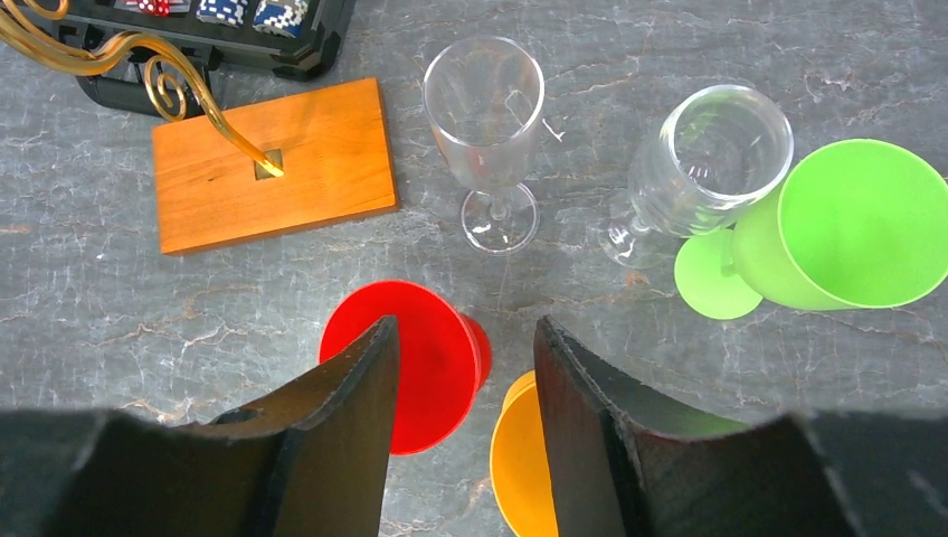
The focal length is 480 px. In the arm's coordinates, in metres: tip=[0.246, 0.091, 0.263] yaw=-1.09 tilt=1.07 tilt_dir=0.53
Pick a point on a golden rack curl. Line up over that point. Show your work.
Golden rack curl: at (77, 62)
Going straight down, the gripper lands at: (497, 346)
Offset right in the picture ≈ -0.193 m
Offset up in the picture ≈ 0.129 m
Picture right, in the arm's axes = (cos(yaw), sin(yaw)) = (cos(-1.09), sin(-1.09)) = (0.462, -0.887)
Picture up, in the arm's axes = (-sin(yaw), cos(yaw)) = (0.887, 0.462)
Move = offset right * picture right + offset up * picture up = -0.193 * (0.462, -0.887) + 0.129 * (0.887, 0.462) = (0.025, 0.231) m
New position = tip + move = (0.246, 0.091) + (0.025, 0.231) = (0.271, 0.322) m
Distance to move = sqrt(0.025^2 + 0.231^2) = 0.232 m
Lined up before the move (within 0.02 m)? 0.232 >= 0.02, so no
